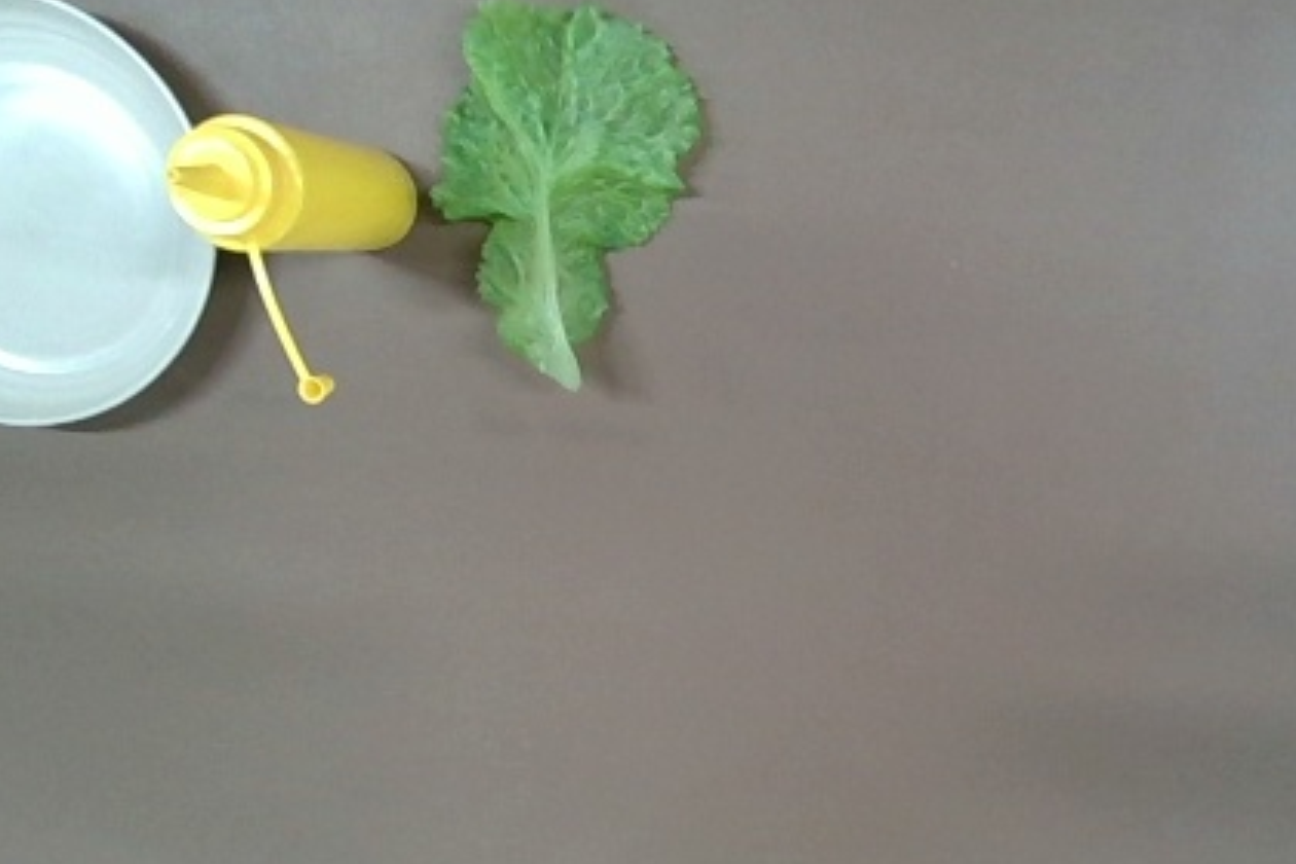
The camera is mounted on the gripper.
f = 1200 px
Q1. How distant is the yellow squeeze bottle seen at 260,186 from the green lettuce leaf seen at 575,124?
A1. Looks like 6.4 inches.

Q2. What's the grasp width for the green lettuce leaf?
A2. 4.2 inches

